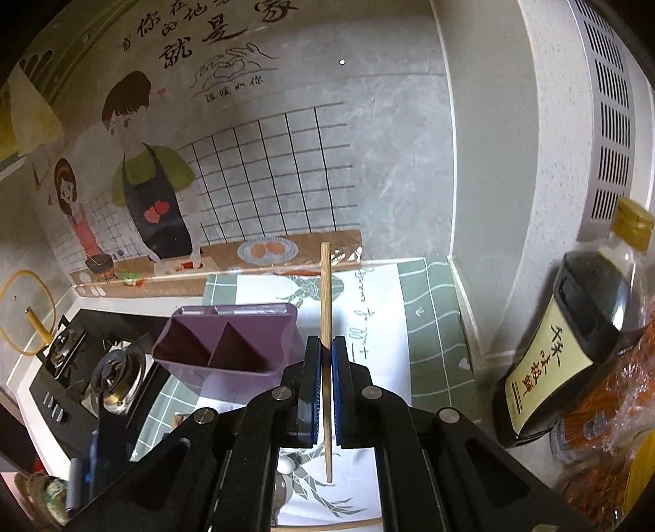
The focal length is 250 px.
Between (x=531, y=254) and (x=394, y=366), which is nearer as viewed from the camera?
(x=531, y=254)

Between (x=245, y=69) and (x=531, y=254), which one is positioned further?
(x=245, y=69)

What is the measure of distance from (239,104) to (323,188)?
0.181 m

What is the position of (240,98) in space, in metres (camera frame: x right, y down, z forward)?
(-0.121, -0.254, 0.274)

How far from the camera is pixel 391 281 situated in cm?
39.1

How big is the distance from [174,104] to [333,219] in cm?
33.5

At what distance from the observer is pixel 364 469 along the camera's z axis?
213 millimetres

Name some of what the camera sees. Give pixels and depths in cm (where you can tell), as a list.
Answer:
- dark sauce bottle (573,348)
- gas stove (102,368)
- wooden chopstick (326,310)
- purple utensil holder (229,348): 28.8 cm

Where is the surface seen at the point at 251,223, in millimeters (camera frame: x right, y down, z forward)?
(-126, -92, 404)

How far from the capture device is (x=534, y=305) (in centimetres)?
18.0

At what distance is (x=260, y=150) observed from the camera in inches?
12.77

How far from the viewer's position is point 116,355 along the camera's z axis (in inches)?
13.88

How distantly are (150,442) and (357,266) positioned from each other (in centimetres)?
43.4

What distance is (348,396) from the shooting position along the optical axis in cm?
7.1

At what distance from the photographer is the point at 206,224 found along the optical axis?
41.8 centimetres

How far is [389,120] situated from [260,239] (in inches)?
11.05

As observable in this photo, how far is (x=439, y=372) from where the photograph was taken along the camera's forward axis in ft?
0.896

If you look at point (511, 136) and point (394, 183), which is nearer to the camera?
point (511, 136)
